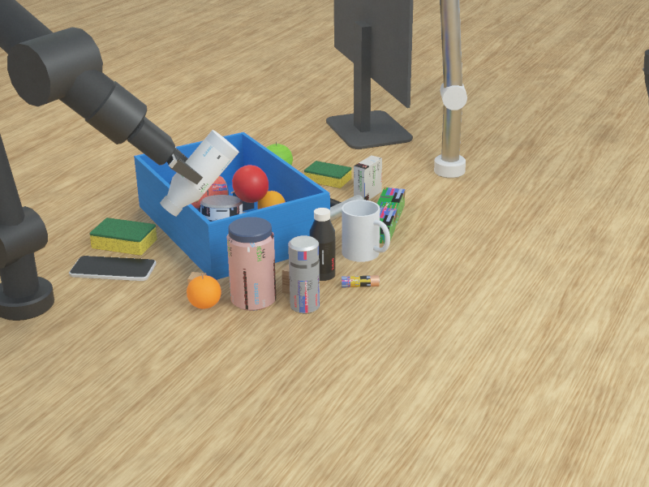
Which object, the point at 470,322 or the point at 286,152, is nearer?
the point at 470,322

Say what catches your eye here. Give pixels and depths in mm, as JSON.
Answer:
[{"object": "box", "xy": [390, 209], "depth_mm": 2057}]

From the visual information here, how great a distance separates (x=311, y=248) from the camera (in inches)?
67.61

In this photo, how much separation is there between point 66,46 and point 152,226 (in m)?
0.771

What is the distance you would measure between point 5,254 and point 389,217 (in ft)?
2.483

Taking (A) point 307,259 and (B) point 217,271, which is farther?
(B) point 217,271

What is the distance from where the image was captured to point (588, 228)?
205.8 centimetres

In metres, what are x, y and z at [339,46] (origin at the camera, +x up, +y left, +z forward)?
(0.524, -0.040, 2.654)

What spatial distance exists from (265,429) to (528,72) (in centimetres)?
179.9

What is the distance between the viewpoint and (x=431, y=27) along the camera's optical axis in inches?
133.63

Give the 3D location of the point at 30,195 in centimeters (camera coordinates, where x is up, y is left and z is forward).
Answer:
(10.8, 66.0, 223.5)

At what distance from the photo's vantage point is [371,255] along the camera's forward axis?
6.378 ft

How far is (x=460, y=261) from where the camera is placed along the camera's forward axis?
1.940 m

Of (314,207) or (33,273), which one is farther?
(314,207)

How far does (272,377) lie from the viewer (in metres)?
1.607

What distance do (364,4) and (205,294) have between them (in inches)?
39.01

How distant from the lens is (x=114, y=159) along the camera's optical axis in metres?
2.410

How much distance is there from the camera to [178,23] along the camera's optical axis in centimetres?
346.8
